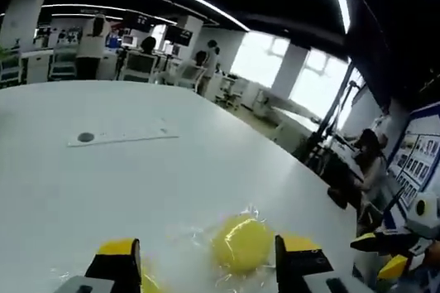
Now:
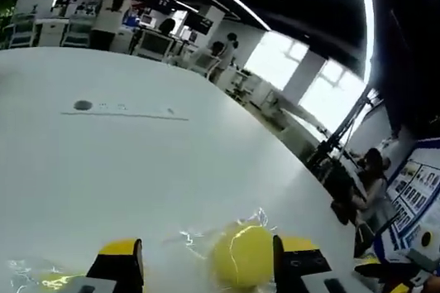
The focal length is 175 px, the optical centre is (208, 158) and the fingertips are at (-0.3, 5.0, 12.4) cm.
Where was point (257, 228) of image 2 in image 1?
[252, 221]
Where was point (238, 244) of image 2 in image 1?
[235, 236]
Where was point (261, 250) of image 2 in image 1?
[257, 239]
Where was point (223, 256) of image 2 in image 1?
[221, 246]
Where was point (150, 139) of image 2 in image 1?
[150, 159]
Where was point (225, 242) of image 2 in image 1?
[223, 234]
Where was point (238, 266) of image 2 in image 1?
[235, 254]
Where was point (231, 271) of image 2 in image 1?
[229, 260]
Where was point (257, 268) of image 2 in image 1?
[254, 255]
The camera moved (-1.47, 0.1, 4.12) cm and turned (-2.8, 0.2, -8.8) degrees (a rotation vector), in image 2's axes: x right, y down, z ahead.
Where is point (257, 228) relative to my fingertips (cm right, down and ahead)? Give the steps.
In image 1: (252, 221)
Lens distortion: too large to triangulate
Depth by eye ≈ 19.5 cm
Right of the camera ≈ 6.0 cm
Down from the camera ≈ 8.6 cm
From the fingertips = (right, down, depth) − fingertips = (6.0, 8.6, 19.5) − (-0.3, 5.0, 12.4) = (6.3, 3.6, 7.1) cm
If I closed now, would that point be between the fingertips? no
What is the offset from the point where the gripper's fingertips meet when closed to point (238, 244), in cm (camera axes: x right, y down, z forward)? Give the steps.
In image 1: (235, 236)
Lens distortion: too large to triangulate
Depth by eye ≈ 16.7 cm
Right of the camera ≈ 3.2 cm
Down from the camera ≈ 9.1 cm
From the fingertips = (right, down, depth) − fingertips = (3.2, 9.1, 16.7) − (-0.3, 5.0, 12.4) = (3.5, 4.1, 4.3) cm
If I closed now, would that point be between the fingertips? no
